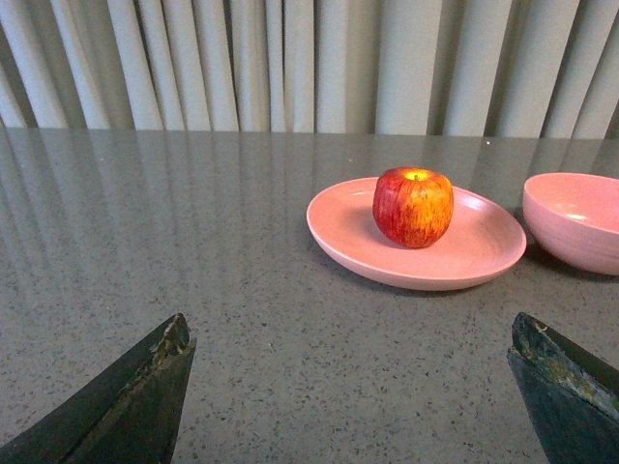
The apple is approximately 0.07 metres in width.
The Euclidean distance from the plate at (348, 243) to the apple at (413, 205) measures 0.07 metres.
